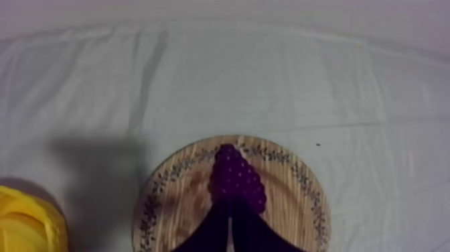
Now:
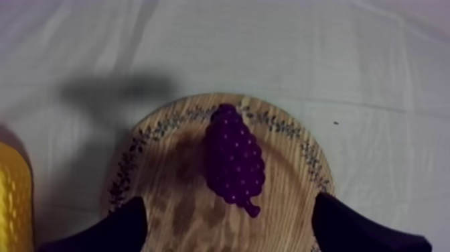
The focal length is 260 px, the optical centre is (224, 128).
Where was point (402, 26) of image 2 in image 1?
[365, 49]
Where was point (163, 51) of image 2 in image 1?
[168, 108]
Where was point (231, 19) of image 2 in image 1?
[219, 73]
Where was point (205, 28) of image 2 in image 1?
[200, 84]
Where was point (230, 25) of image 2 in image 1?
[219, 78]
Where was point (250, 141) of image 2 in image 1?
[249, 170]
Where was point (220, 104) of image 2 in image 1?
[221, 145]
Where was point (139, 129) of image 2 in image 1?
[158, 173]
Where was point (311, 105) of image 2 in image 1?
[295, 134]
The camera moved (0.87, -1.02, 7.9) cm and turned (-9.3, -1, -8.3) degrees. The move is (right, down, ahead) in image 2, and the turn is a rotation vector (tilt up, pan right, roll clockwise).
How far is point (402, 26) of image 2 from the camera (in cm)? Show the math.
Same point in image 1: (365, 49)
Lens distortion: too large to triangulate
Depth ≈ 40.6 cm
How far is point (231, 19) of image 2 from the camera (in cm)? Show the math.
Same point in image 1: (219, 73)
Lens distortion: too large to triangulate
Depth ≈ 37.1 cm
